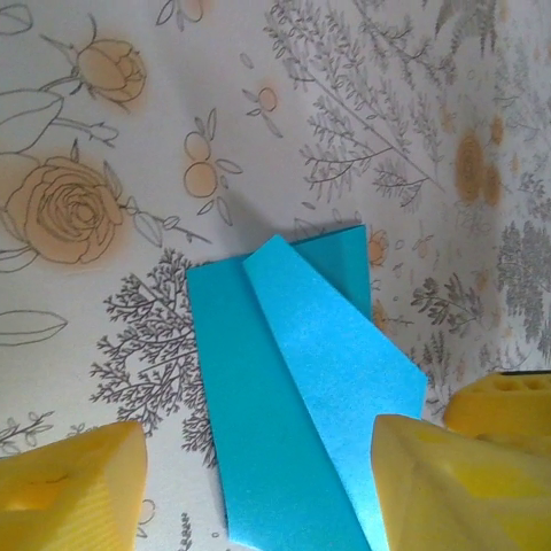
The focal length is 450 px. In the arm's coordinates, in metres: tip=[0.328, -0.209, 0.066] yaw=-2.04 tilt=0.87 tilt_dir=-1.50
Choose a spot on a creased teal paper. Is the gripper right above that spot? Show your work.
Creased teal paper: pixel (352, 378)
Going straight down, the gripper lands at: (136, 391)
Gap right in the image ≈ 0.078 m
Gap up in the image ≈ -0.009 m (as if seen from straight overhead; perspective puts the point's pixel above the landing spot)
Image right, in the arm's axes = (cos(yaw), sin(yaw)) = (cos(-2.04), sin(-2.04)) = (-0.452, -0.892)
Image up, in the arm's axes = (-sin(yaw), cos(yaw)) = (0.892, -0.452)
Move = gap right * image right + gap up * image up = 0.078 * (-0.452, -0.892) + (-0.009) * (0.892, -0.452) = (-0.043, -0.066) m
Goal = tip + move = (0.328, -0.209) + (-0.043, -0.066) = (0.285, -0.275) m
Distance to move = sqrt((-0.043)^2 + (-0.066)^2) = 0.079 m
Lined up (within 0.02 m)? 0.079 >= 0.02, so no
